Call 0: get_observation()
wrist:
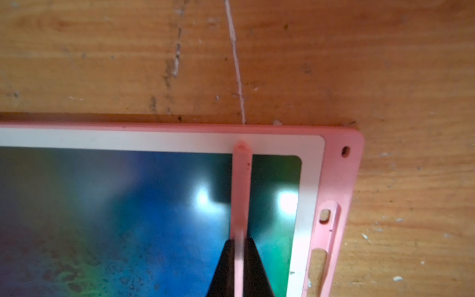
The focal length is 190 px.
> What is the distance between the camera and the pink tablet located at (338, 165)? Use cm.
Approximately 8.4 centimetres.
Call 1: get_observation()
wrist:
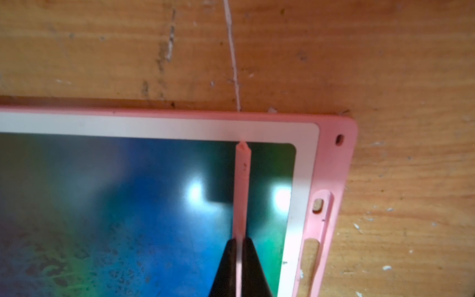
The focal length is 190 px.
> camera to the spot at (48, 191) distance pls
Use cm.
Approximately 9.6 centimetres.
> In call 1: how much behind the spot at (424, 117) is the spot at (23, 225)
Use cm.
Approximately 3.0 centimetres.
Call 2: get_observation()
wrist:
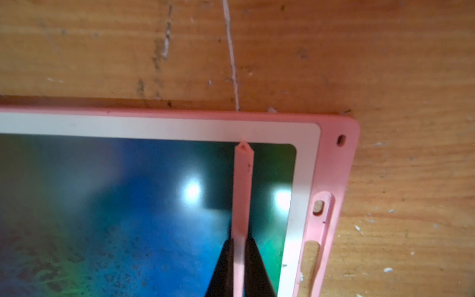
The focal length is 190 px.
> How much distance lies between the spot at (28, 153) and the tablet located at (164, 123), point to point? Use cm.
Approximately 6.4 centimetres.
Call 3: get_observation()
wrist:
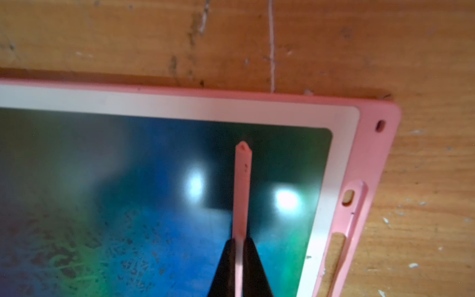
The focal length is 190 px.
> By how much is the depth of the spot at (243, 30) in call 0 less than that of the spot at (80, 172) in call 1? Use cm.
2.0 centimetres.
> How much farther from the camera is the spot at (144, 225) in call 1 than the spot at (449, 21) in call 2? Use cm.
3.9 centimetres.
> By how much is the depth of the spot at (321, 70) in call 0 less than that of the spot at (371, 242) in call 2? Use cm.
2.7 centimetres.
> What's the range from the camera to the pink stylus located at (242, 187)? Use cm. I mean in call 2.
Approximately 8.6 centimetres.
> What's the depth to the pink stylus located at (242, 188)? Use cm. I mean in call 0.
Approximately 8.9 centimetres.
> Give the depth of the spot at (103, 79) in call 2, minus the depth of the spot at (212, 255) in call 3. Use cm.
-2.7 centimetres.
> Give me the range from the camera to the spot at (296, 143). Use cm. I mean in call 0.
Approximately 8.1 centimetres.
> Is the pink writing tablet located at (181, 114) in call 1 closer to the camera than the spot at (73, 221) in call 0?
Yes.
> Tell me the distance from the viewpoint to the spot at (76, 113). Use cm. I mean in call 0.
Approximately 9.0 centimetres.
